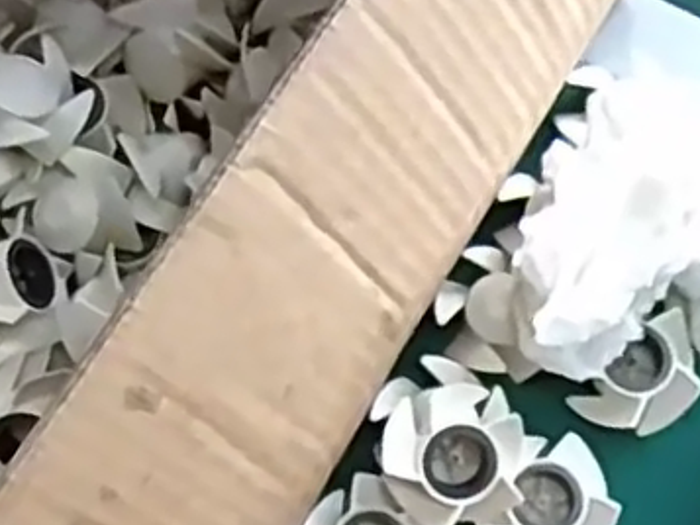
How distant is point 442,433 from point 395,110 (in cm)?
10.1

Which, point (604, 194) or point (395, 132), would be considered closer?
point (395, 132)

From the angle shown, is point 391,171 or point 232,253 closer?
point 232,253

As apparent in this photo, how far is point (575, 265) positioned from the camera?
0.359 meters

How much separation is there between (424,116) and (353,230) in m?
0.039

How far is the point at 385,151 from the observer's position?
1.048 feet

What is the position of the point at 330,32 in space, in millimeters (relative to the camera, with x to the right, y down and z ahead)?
(-5, -60, 300)

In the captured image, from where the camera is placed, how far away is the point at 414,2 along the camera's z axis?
1.032 ft

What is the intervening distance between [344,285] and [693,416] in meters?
0.142

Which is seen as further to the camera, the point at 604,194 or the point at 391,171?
the point at 604,194

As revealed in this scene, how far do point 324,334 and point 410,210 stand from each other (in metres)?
0.045

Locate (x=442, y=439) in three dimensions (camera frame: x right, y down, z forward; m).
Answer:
(0.028, 0.054, 0.353)

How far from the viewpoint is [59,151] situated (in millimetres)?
369

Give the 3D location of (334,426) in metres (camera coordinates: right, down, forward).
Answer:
(-0.004, 0.046, 0.325)

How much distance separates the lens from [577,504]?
1.183 feet

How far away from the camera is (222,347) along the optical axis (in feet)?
0.956

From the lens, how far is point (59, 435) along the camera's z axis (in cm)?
26.8

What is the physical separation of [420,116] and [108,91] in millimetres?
118

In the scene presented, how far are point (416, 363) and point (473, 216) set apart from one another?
5.8 cm

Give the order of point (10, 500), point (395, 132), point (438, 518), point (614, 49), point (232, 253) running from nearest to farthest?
1. point (10, 500)
2. point (232, 253)
3. point (395, 132)
4. point (438, 518)
5. point (614, 49)

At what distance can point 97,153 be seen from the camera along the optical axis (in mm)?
374

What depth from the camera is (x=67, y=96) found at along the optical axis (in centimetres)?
37.2

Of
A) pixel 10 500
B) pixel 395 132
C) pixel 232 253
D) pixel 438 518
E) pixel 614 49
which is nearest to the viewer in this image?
pixel 10 500
